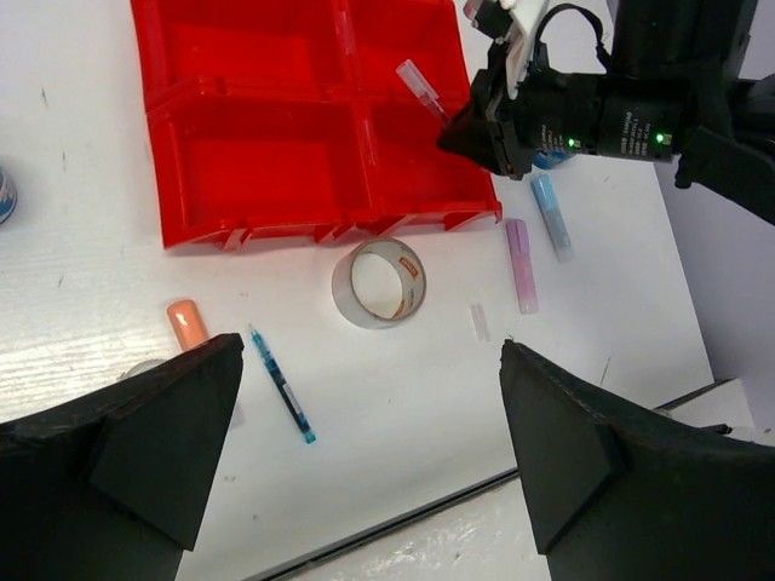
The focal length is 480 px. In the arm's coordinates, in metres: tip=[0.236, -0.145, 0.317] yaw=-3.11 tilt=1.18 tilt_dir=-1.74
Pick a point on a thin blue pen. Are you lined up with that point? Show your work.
Thin blue pen: at (270, 362)
Where the gripper would land if lowered straight down: (223, 391)
Error right in the picture: about 0.038 m
Error up in the picture: about 0.028 m
Picture right, in the arm's axes = (cos(yaw), sin(yaw)) = (cos(-3.11), sin(-3.11)) = (-1.000, -0.032)
Picture up, in the arm's axes = (-sin(yaw), cos(yaw)) = (0.032, -1.000)
Move = error right * picture right + error up * picture up = 0.038 * (-1.000, -0.032) + 0.028 * (0.032, -1.000) = (-0.037, -0.029) m
Goal = tip + move = (0.236, -0.145) + (-0.037, -0.029) = (0.199, -0.174) m
Length of the move = sqrt((-0.037)^2 + (-0.029)^2) = 0.047 m
Lined up (within 0.02 m)? 0.047 >= 0.02, so no
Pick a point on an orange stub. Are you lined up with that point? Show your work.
Orange stub: at (184, 315)
Where the gripper would land if lowered straight down: (223, 391)
Error right in the picture: about -0.040 m
Error up in the picture: about 0.061 m
Picture right, in the arm's axes = (cos(yaw), sin(yaw)) = (cos(-3.11), sin(-3.11)) = (-1.000, -0.032)
Picture up, in the arm's axes = (-sin(yaw), cos(yaw)) = (0.032, -1.000)
Move = error right * picture right + error up * picture up = -0.040 * (-1.000, -0.032) + 0.061 * (0.032, -1.000) = (0.042, -0.060) m
Goal = tip + move = (0.236, -0.145) + (0.042, -0.060) = (0.278, -0.205) m
Length of the move = sqrt(0.042^2 + (-0.060)^2) = 0.073 m
Lined up (within 0.02 m)? 0.073 >= 0.02, so no
